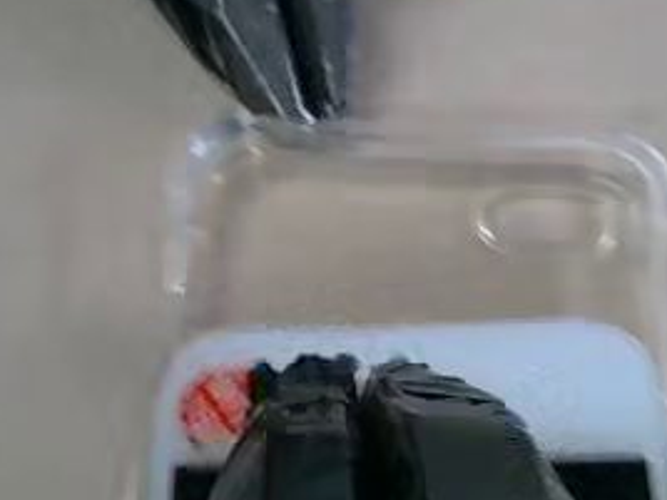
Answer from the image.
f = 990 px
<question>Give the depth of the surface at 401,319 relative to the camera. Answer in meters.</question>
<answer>Around 0.118 meters.</answer>
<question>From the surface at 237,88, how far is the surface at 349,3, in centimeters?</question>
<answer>Around 1.8 centimeters.</answer>
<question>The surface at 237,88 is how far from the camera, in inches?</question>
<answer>Around 4.9 inches.</answer>
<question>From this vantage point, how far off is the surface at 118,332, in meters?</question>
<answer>Around 0.117 meters.</answer>
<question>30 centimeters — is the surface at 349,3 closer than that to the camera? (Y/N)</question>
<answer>Y.</answer>
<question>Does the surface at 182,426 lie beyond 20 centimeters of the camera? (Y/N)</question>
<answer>N.</answer>
